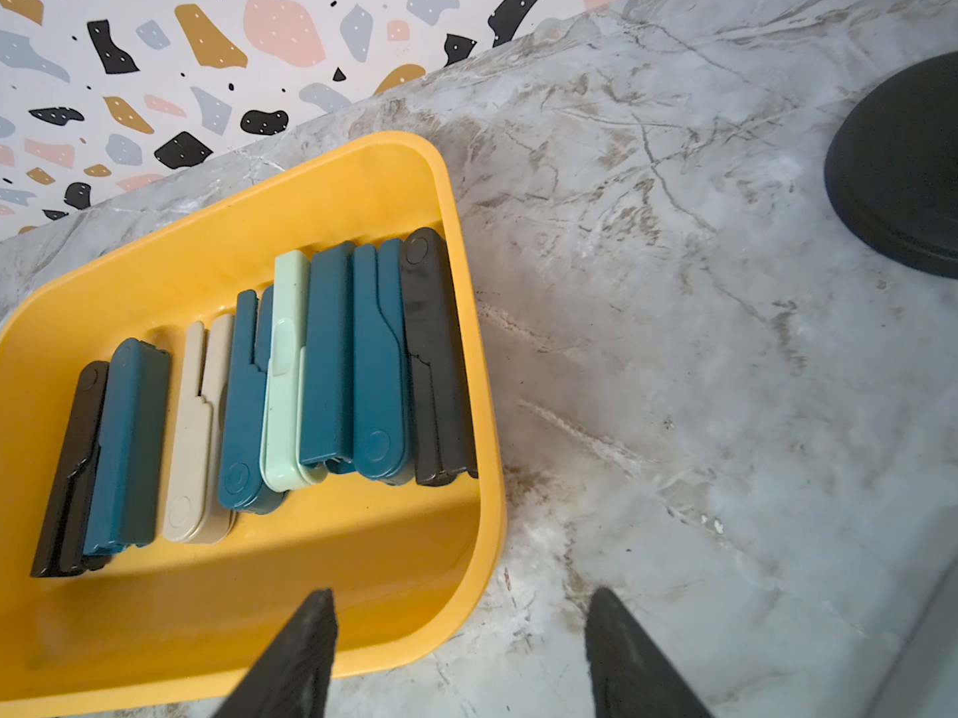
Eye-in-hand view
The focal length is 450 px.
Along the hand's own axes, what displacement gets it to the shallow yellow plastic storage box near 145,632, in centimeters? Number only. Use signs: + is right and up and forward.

(-19.6, -17.5, 11.1)

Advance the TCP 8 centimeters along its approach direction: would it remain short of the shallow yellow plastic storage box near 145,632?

Yep.

